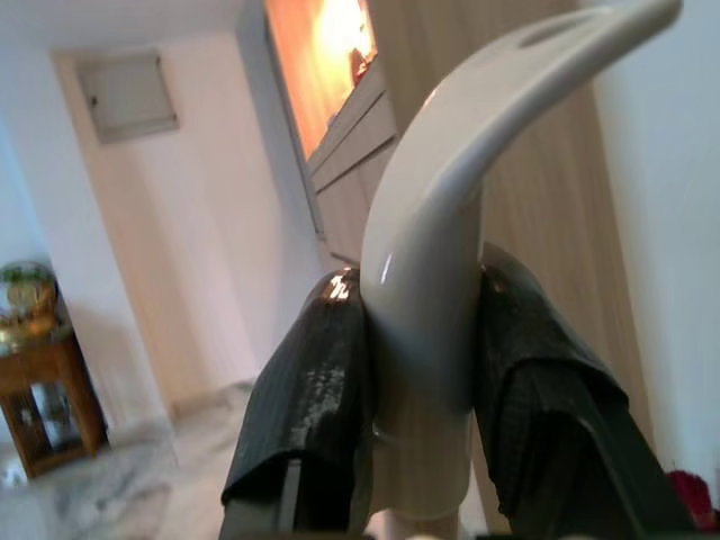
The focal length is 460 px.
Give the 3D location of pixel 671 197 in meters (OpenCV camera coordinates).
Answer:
(0.589, -0.124, 0.855)

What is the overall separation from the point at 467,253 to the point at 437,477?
0.165ft

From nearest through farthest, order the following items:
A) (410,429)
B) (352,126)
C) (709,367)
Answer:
(410,429), (709,367), (352,126)

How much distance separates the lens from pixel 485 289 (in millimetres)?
75

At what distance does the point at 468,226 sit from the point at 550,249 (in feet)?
3.12

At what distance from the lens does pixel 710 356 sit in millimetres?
854

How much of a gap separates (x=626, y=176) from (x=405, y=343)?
103.5 cm

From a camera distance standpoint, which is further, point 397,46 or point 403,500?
point 397,46

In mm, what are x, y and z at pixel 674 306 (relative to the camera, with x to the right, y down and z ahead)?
(626, 86, 899)

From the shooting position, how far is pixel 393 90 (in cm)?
90.8

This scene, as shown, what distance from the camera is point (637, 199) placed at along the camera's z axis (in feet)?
3.02

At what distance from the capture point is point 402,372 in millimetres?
76

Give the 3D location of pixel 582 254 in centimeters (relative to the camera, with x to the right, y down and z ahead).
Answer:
(47.1, -1.8, 95.7)

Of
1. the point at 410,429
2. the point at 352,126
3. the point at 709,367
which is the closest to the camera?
the point at 410,429

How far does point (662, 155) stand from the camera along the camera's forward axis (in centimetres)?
85.3

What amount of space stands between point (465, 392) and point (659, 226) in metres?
1.00

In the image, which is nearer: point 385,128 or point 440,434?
point 440,434

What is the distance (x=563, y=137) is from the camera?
0.92 meters

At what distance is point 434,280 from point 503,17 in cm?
103.8

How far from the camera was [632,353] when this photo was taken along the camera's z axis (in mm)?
1015

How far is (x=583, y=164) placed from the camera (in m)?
0.94

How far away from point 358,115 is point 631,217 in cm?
68.1
